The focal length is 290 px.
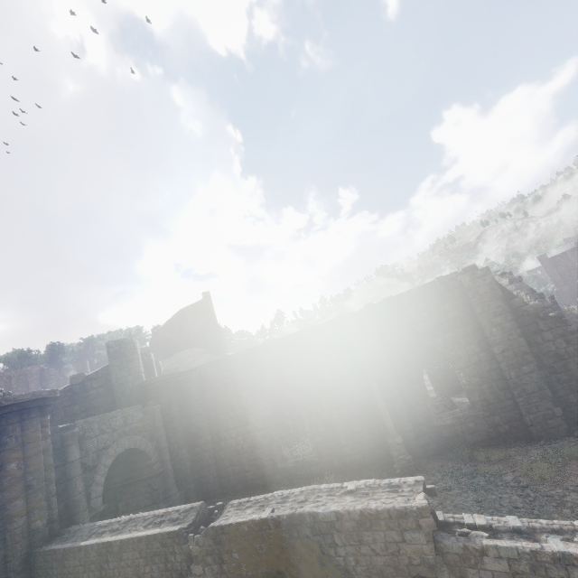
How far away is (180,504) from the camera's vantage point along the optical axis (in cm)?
1301

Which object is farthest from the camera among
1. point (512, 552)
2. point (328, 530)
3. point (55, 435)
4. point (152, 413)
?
point (152, 413)

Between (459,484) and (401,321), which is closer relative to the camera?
(459,484)

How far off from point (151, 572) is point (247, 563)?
2.67 metres

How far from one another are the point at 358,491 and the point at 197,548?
3.27m

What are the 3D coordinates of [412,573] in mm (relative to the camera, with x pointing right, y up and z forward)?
(1773, -4098, 4156)

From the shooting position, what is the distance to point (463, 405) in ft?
56.8

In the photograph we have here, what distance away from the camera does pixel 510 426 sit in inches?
470

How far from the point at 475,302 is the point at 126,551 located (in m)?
14.4

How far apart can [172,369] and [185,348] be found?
8.62 m

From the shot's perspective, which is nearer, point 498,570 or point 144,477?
point 498,570

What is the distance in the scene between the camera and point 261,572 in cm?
496

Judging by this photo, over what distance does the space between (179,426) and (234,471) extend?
3.56 meters

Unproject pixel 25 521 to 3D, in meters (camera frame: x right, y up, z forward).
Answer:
(-7.02, -6.20, 7.70)

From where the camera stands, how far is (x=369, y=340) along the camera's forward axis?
1361 centimetres

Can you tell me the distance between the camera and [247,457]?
14375 mm

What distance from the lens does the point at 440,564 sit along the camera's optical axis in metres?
4.05

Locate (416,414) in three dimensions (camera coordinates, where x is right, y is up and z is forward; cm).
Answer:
(571, -559, 1291)

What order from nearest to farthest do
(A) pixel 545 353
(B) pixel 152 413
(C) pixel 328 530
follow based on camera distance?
(C) pixel 328 530 < (A) pixel 545 353 < (B) pixel 152 413

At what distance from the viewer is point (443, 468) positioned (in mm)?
10953

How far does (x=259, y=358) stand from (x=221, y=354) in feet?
117

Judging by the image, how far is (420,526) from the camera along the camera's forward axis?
4156mm

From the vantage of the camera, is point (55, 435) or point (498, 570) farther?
point (55, 435)
